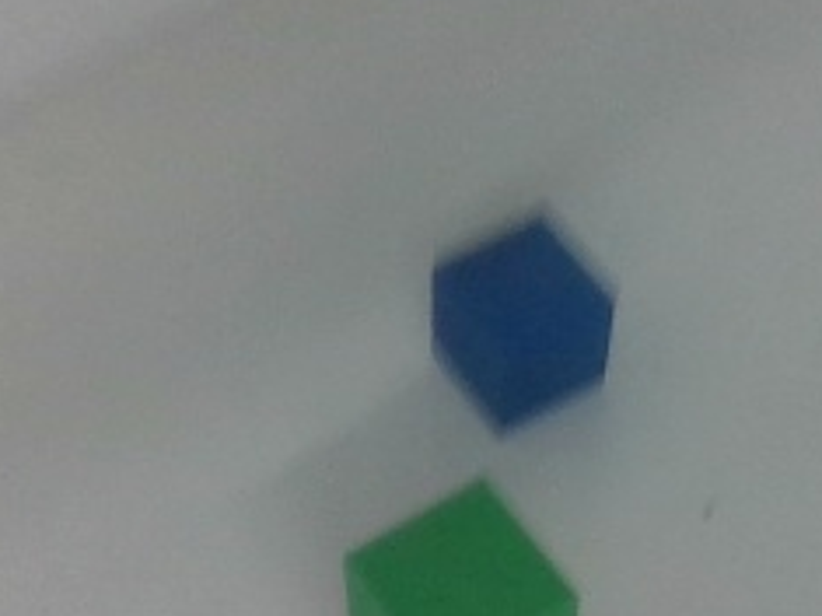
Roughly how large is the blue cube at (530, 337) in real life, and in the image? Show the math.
True size ≈ 6.6 cm
Edge pixels: (483, 243), (562, 400)
Apparent size = √((562 - 483)² + (400 - 243)²) = 176 px
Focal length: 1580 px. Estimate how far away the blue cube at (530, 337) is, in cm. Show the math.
Distance from the camera = focal length · true size / apparent size = 1580 · 6.6 / 176 = 59.2 cm
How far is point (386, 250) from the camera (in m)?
0.655
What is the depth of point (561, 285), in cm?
57.7
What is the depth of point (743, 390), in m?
0.613
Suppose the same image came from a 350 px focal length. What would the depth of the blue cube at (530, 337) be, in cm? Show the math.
Distance from the camera = focal length · true size / apparent size = 350 · 6.6 / 176 = 13.1 cm
